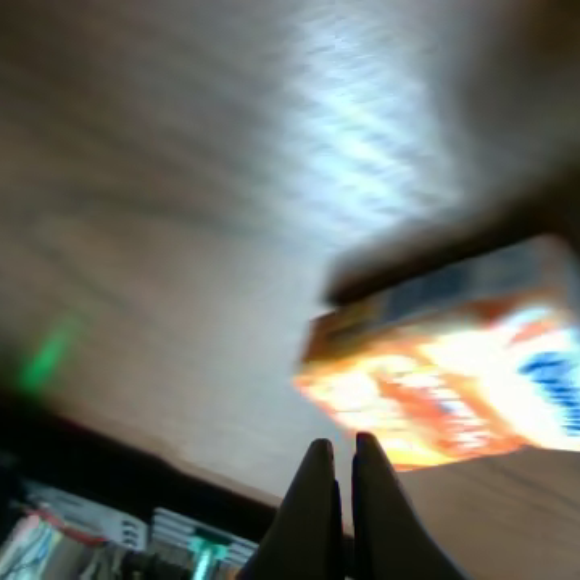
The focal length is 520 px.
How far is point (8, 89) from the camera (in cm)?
12.8
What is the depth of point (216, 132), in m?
0.122
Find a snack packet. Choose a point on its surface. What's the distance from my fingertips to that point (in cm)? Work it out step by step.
Where the fingertips would meet: pixel (329, 479), depth ≈ 9.5 cm
Snack packet: pixel (469, 364), depth ≈ 11.5 cm
Forward = object depth − fingertip depth = 11.5 − 9.5 = 2.0 cm
Right of the fingertips ≈ 3.1 cm
Down from the fingertips ≈ -1.8 cm
Total distance = √(forward² + right² + down²) = √(2.0² + 3.1² + (-1.8)²) = 4.1 cm
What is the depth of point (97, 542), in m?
0.332
